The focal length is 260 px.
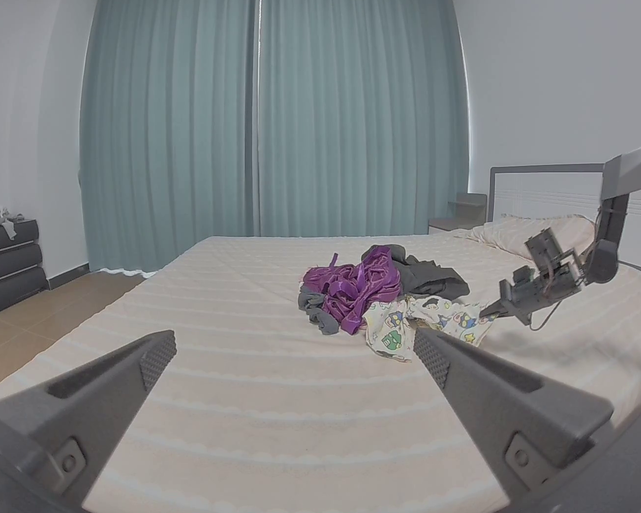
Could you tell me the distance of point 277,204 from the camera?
1796mm

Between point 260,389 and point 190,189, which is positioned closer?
point 260,389

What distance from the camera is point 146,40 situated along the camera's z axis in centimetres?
128.1

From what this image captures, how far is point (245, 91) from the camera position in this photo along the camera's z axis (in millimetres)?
1532

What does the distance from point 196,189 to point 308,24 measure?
5.076 ft

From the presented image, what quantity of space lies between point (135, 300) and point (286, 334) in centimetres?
47.9

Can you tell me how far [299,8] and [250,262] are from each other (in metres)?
1.928

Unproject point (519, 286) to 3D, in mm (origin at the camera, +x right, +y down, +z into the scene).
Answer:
(372, 70, 421)

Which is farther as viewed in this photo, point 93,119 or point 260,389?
point 93,119

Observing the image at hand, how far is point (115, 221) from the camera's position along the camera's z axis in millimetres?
1718

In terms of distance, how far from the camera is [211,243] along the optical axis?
1.355 m

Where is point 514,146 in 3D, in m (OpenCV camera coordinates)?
(1.306, -0.653, 1.358)

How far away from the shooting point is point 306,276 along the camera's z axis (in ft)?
2.624

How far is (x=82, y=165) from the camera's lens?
1.503 metres

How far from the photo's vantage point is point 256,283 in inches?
32.98

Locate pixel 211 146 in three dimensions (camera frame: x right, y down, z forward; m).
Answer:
(-0.800, -0.787, 1.639)

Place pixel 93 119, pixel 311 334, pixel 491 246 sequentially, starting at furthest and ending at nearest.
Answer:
1. pixel 93 119
2. pixel 491 246
3. pixel 311 334

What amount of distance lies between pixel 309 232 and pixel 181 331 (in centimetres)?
141.9

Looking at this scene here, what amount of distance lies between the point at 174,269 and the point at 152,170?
1.226 m

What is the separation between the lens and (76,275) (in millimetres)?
1607

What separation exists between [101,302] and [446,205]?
2681mm

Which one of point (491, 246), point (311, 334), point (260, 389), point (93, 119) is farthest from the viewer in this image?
point (93, 119)
